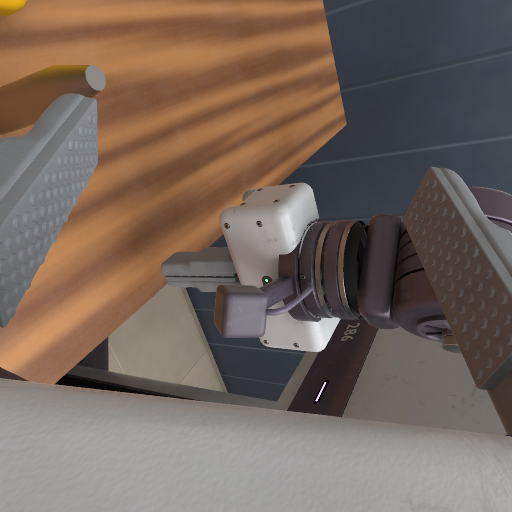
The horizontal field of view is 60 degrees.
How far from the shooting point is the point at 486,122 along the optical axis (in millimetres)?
1007

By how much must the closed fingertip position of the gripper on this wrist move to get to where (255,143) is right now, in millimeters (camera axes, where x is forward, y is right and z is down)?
(412, -3, -112)

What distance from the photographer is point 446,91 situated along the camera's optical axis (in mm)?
1013

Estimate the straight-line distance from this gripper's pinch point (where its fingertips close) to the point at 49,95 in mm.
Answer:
139

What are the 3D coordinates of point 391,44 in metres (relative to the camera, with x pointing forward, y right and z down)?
(1.017, 0.312, -0.487)

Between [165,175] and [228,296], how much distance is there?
0.229 meters

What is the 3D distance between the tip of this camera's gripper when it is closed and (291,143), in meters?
0.515

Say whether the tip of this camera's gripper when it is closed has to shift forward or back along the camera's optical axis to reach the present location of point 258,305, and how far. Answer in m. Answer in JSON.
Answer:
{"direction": "forward", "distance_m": 0.085}

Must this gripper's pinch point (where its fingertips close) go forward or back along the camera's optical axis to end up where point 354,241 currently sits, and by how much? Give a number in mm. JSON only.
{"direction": "forward", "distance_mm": 117}

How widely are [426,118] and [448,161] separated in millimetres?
120

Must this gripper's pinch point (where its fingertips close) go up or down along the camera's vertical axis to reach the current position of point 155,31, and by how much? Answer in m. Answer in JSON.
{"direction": "up", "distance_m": 0.179}

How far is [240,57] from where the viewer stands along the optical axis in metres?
0.530

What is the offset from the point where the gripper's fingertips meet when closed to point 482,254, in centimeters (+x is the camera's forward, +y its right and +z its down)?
(-3.3, 5.4, 2.9)

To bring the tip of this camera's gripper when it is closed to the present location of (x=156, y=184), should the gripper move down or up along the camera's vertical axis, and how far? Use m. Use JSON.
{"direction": "up", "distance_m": 0.037}

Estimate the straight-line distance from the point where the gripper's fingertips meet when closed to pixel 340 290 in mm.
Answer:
132

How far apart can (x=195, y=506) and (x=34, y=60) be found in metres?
0.347

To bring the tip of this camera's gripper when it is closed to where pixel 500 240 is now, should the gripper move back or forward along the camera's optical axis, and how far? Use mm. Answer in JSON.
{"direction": "back", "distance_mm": 29}

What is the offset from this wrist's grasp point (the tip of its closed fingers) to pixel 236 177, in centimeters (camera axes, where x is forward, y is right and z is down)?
(37.5, -2.6, -6.3)

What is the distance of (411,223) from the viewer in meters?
0.149

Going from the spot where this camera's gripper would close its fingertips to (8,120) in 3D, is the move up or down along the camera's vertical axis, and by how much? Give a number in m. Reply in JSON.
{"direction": "up", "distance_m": 0.046}
